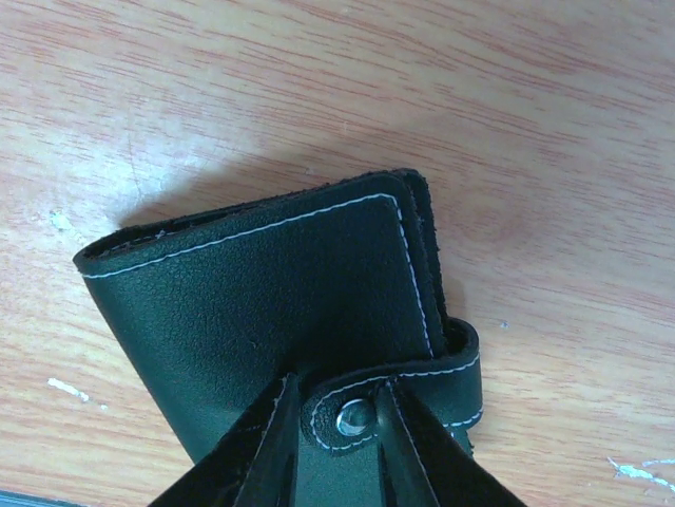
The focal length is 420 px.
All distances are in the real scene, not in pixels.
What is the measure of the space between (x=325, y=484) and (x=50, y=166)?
3.89 inches

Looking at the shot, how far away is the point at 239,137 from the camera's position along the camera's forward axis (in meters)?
0.089

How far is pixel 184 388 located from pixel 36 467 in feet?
0.305

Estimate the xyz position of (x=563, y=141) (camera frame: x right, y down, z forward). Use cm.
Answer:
(4.9, -2.3, 8.8)

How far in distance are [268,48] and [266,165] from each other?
0.023 m

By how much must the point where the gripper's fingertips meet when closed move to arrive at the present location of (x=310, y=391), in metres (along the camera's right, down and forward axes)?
(-0.006, -0.004, -0.007)

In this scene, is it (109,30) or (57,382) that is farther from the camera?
(57,382)

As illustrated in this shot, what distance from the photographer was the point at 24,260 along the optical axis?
0.337 feet

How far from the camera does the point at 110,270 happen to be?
0.262 ft

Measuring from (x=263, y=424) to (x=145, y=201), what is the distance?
58mm

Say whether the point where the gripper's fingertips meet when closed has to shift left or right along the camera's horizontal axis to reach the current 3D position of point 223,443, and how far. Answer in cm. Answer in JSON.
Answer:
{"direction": "left", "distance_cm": 1.8}

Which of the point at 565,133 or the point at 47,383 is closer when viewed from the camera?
the point at 565,133

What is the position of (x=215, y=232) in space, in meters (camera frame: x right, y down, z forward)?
(-0.022, -0.003, 0.077)

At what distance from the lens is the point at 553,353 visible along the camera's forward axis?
0.114 meters

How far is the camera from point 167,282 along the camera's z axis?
0.081 meters

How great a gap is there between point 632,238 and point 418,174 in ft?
0.182

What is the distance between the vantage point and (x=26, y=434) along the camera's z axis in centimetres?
13.1

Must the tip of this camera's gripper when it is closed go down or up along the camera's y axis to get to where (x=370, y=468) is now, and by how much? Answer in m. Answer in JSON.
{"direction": "down", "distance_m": 0.019}

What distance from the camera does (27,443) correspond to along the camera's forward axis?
0.436 ft

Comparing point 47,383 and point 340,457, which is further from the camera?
point 47,383

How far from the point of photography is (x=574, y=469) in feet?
0.445

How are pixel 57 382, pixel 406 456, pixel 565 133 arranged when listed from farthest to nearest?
pixel 57 382 > pixel 565 133 > pixel 406 456

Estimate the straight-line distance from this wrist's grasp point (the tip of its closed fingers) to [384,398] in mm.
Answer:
16

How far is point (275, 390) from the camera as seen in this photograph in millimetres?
82

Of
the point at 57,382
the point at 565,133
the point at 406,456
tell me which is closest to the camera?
the point at 406,456

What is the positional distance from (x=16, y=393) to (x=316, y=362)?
0.100 meters

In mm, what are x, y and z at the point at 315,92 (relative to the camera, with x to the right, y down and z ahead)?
(-4, -32, 84)
